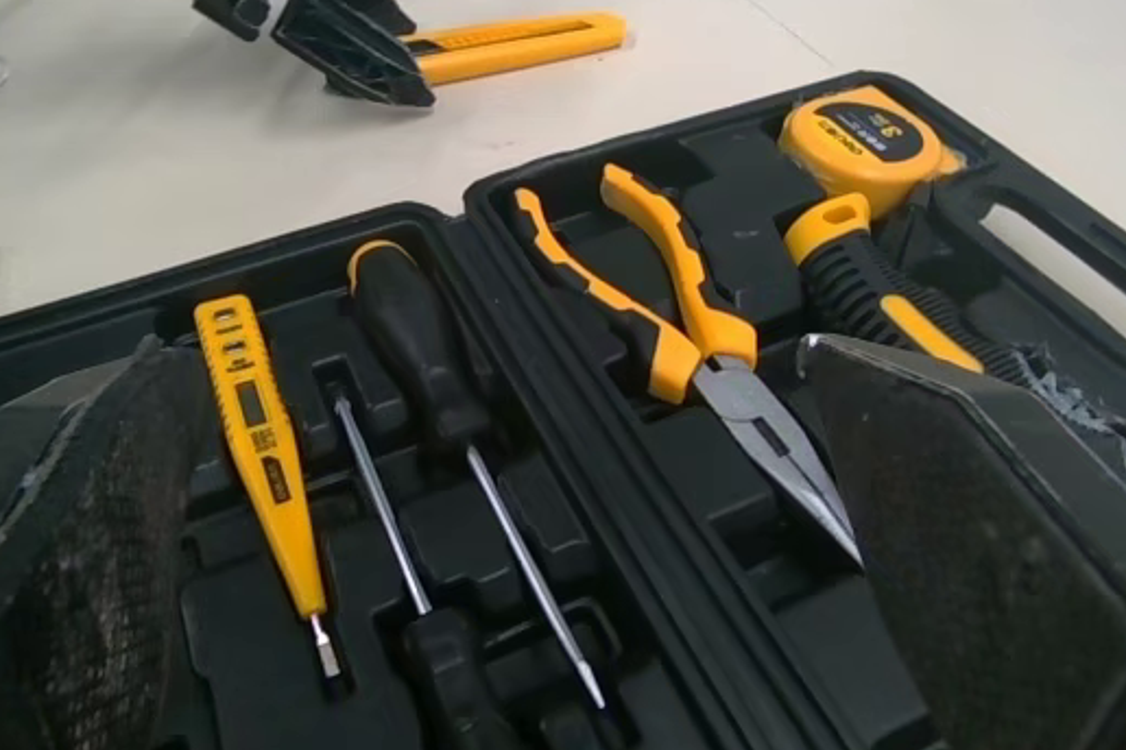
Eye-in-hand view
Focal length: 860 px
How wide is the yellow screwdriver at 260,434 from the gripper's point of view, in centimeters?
1.4
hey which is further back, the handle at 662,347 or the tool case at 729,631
handle
